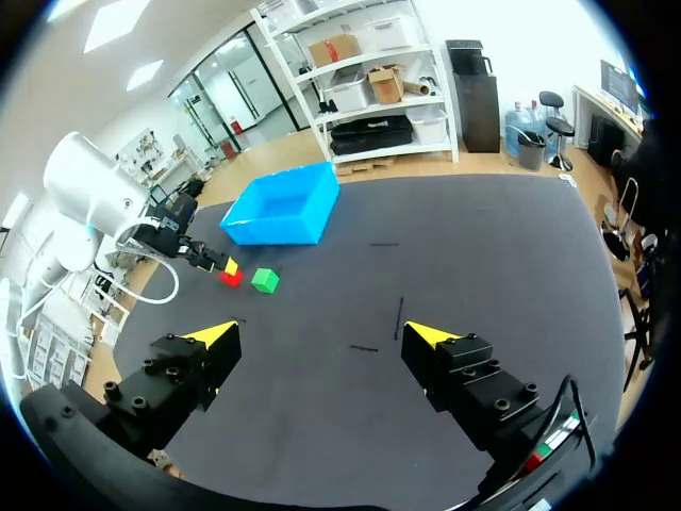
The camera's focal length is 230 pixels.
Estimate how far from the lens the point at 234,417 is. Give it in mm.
about 233 millimetres
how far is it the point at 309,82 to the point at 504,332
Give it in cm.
about 376.8 centimetres
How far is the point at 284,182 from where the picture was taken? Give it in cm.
about 50.9 centimetres
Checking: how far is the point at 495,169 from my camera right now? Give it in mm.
about 1297 millimetres
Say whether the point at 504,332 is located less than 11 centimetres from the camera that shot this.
no
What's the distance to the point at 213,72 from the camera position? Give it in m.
about 2.832 metres
